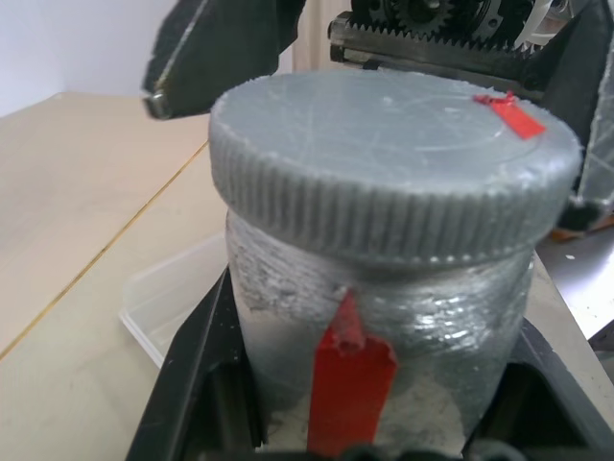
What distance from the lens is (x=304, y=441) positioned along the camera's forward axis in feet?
0.204

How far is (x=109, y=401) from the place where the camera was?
0.672 feet

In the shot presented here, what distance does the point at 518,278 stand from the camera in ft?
0.181

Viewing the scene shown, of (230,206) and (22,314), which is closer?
(230,206)

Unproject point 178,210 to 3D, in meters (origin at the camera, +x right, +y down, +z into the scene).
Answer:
(-0.122, -0.020, 0.362)

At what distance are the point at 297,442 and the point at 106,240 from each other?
1.030 ft

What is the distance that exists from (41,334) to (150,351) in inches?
3.14

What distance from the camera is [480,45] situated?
0.104 meters

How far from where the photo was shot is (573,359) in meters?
0.225

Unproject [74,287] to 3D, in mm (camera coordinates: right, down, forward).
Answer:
(-171, 41, 277)

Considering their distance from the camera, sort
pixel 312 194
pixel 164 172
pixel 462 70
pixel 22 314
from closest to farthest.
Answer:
1. pixel 312 194
2. pixel 462 70
3. pixel 22 314
4. pixel 164 172

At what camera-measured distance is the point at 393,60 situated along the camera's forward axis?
111mm

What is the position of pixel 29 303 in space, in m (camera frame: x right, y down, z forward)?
(-0.196, 0.051, 0.265)

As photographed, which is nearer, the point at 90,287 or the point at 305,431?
the point at 305,431

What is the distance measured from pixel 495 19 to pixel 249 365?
0.109m

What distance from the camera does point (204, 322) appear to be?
0.068 metres

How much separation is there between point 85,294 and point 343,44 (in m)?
0.253

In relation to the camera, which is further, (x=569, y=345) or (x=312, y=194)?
(x=569, y=345)

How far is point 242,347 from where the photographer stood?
0.062m

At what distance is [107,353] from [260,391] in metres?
0.207

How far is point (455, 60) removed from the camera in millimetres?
105

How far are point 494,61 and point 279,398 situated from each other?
0.097 metres

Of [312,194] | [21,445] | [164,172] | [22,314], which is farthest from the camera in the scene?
[164,172]
